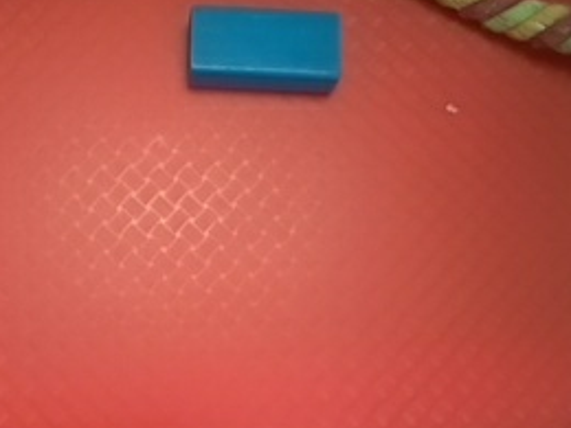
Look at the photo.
How far off is the spot at pixel (x=475, y=409) from the spot at pixel (x=211, y=55) in meters? Reply in plain English.
The 3D distance between the spot at pixel (x=211, y=55) and the spot at pixel (x=475, y=409) comes to 0.187 m.

For this image, determine the depth of the spot at pixel (x=135, y=238). [meters] Reply in plain English.
The distance from the camera to the spot at pixel (x=135, y=238) comes out to 0.307 m.

How far would I have to move to get from the spot at pixel (x=282, y=411) to the spot at pixel (x=348, y=170) in a straight line in meters? Reply in plain English.
distance from the spot at pixel (x=282, y=411) to the spot at pixel (x=348, y=170) is roughly 0.109 m

Work out how far the spot at pixel (x=12, y=343) is from the spot at pixel (x=135, y=238). [meters] Reply in plain English.
The distance from the spot at pixel (x=12, y=343) to the spot at pixel (x=135, y=238) is 0.069 m.

How far does the camera sit from the spot at pixel (x=211, y=55) in meters? Reply in plain English.
The estimated depth of the spot at pixel (x=211, y=55) from the camera is 0.317 m.

In this picture, how far from the camera is the spot at pixel (x=161, y=130) in meters? Reply in plain English.
From where the picture was taken, the spot at pixel (x=161, y=130) is about 0.320 m away.

What's the depth to the spot at pixel (x=475, y=409) in meters? Reply in plain English.
From where the picture was taken, the spot at pixel (x=475, y=409) is about 0.315 m away.

what is distance of the spot at pixel (x=12, y=343) to the camera
[meters] Reply in plain English.
The depth of the spot at pixel (x=12, y=343) is 0.287 m.

